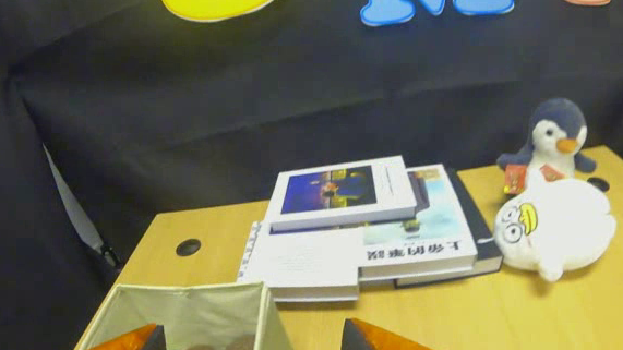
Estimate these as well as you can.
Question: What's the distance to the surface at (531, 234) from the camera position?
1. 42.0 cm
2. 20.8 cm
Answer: 1

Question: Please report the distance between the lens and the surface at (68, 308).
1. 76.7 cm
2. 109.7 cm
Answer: 1

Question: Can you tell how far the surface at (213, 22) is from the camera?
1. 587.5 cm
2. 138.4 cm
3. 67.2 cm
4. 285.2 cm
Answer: 3

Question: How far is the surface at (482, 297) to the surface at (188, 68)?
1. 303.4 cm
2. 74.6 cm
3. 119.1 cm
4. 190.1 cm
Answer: 2

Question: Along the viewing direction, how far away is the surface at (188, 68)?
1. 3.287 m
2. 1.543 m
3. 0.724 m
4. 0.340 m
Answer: 3

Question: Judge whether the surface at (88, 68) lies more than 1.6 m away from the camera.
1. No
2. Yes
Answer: 1

